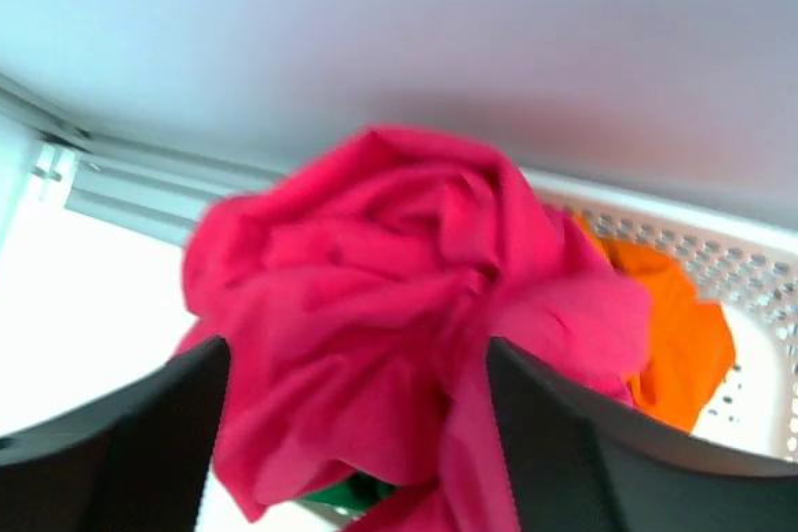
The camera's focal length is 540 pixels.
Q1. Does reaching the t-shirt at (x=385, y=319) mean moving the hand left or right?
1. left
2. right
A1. 2

